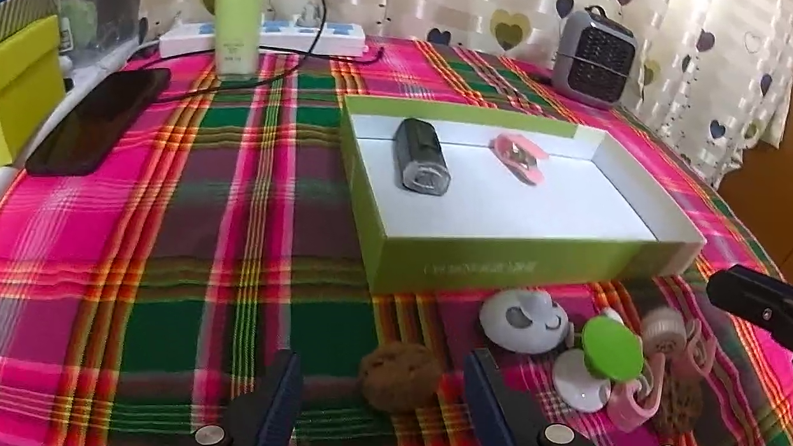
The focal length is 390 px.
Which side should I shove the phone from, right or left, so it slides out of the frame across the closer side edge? right
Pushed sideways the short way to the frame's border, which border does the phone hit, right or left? left
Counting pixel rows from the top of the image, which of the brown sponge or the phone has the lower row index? the phone
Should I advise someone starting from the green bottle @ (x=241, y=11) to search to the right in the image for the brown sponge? yes
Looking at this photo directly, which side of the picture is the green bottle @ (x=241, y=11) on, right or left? left
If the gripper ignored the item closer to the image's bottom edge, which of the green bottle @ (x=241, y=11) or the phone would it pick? the green bottle
